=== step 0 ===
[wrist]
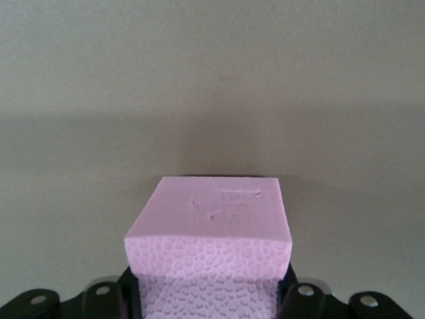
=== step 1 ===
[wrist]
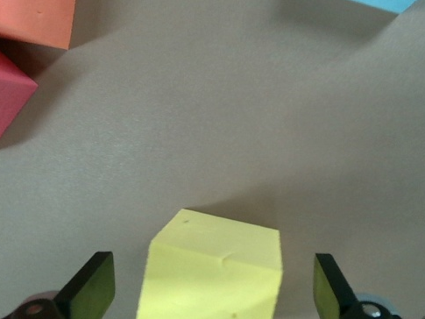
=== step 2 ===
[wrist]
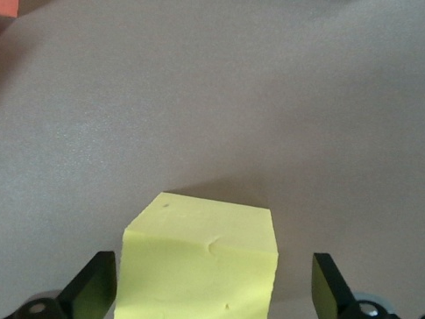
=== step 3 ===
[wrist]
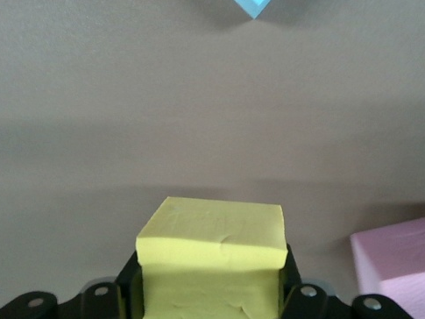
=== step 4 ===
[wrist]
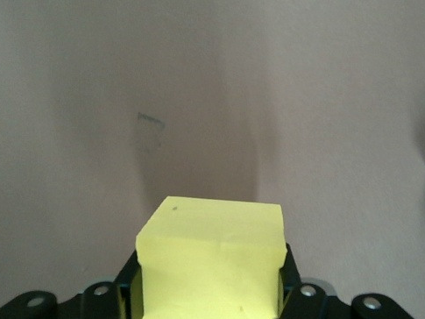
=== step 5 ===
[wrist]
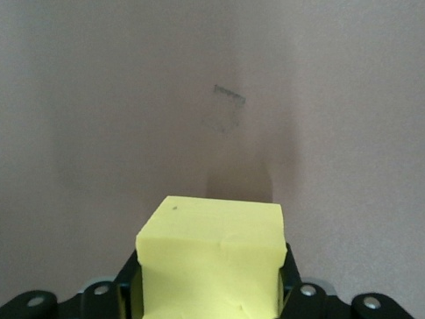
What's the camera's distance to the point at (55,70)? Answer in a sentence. Measured from the camera, the point at (55,70) is 21.6 centimetres away.
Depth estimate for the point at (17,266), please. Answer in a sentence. The estimated depth of the point at (17,266) from the camera is 23.5 centimetres.
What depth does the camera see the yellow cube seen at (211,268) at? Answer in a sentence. The depth of the yellow cube seen at (211,268) is 14.1 centimetres.
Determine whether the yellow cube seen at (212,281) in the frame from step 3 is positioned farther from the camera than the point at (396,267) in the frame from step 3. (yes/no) no
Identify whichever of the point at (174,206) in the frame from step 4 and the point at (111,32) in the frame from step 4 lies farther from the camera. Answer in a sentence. Depth comparison of the point at (174,206) in the frame from step 4 and the point at (111,32) in the frame from step 4: the farther is the point at (111,32) in the frame from step 4.
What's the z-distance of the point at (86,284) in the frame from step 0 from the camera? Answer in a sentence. The point at (86,284) in the frame from step 0 lies at roughly 21.4 centimetres from the camera.
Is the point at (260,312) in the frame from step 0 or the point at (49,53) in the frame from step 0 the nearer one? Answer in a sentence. The nearer to the camera, of the point at (260,312) in the frame from step 0 and the point at (49,53) in the frame from step 0, is the point at (260,312) in the frame from step 0.
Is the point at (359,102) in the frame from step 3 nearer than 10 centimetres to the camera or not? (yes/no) no
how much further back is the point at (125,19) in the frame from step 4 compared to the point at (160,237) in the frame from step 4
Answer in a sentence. Subtracting the depth of the point at (160,237) in the frame from step 4 from that of the point at (125,19) in the frame from step 4 gives 8.7 centimetres.
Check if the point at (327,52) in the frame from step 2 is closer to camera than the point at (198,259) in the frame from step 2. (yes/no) no
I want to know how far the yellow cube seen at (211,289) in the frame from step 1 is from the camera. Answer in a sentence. The depth of the yellow cube seen at (211,289) in the frame from step 1 is 15.8 centimetres.
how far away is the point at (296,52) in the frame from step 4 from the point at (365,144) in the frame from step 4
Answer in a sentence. The segment joining the point at (365,144) in the frame from step 4 and the point at (296,52) in the frame from step 4 has a length of 7.5 centimetres.
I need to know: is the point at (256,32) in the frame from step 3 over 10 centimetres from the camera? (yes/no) yes
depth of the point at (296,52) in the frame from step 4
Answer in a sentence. The distance between the lens and the point at (296,52) in the frame from step 4 is 21.3 centimetres.
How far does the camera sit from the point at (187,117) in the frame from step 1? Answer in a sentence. The point at (187,117) in the frame from step 1 appears at a camera distance of 21.3 centimetres.
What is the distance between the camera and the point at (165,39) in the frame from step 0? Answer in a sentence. From where the picture was taken, the point at (165,39) in the frame from step 0 is about 16.9 centimetres away.
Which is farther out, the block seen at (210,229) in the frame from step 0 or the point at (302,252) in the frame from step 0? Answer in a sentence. Out of the block seen at (210,229) in the frame from step 0 and the point at (302,252) in the frame from step 0, the one further from the camera is the point at (302,252) in the frame from step 0.
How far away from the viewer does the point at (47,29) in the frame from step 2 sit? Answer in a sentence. The picture puts the point at (47,29) in the frame from step 2 at a depth of 19.0 centimetres.
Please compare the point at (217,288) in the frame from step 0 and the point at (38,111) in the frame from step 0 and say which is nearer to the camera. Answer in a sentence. Of the point at (217,288) in the frame from step 0 and the point at (38,111) in the frame from step 0, the lower depth value goes to the point at (217,288) in the frame from step 0.
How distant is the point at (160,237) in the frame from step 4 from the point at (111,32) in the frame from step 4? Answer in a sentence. The Euclidean distance from the point at (111,32) in the frame from step 4 to the point at (160,237) in the frame from step 4 measures 15.5 centimetres.
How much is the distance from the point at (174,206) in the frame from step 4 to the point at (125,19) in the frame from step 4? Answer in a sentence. The distance of the point at (174,206) in the frame from step 4 from the point at (125,19) in the frame from step 4 is about 13.6 centimetres.
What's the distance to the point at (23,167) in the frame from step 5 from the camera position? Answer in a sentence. The range from the camera to the point at (23,167) in the frame from step 5 is 22.7 centimetres.
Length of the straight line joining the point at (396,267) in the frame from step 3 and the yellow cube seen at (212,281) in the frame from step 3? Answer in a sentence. As the crow flies, the point at (396,267) in the frame from step 3 to the yellow cube seen at (212,281) in the frame from step 3 is 14.5 centimetres.
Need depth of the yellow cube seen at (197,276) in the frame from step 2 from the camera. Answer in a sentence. Seen from the camera, the yellow cube seen at (197,276) in the frame from step 2 lies at a depth of 13.6 centimetres.
